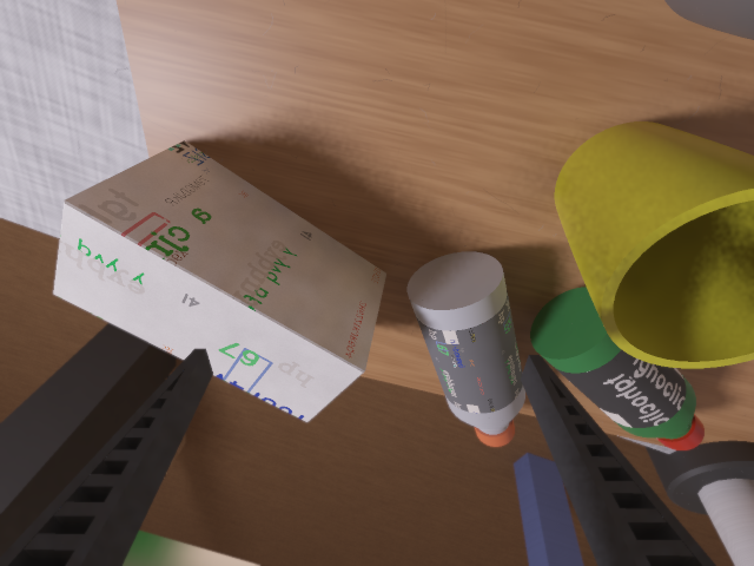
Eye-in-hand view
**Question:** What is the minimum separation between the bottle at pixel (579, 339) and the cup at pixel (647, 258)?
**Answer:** 2 cm

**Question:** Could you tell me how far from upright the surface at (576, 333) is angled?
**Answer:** 0°

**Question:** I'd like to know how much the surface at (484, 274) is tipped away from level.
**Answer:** 90°

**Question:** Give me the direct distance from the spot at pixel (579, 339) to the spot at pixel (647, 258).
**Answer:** 5 cm

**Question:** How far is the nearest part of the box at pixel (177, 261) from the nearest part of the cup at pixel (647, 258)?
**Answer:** 10 cm

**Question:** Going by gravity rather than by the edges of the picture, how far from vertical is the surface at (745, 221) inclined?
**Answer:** 3°

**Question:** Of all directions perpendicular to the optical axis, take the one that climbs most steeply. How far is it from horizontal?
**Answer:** 37°

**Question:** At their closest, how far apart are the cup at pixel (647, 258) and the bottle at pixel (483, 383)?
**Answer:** 4 cm

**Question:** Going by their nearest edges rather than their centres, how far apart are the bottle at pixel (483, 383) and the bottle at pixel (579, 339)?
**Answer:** 1 cm

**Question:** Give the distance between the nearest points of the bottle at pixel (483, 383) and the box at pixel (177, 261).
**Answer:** 2 cm

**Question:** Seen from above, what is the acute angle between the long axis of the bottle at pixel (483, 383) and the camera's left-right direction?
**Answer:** 71°

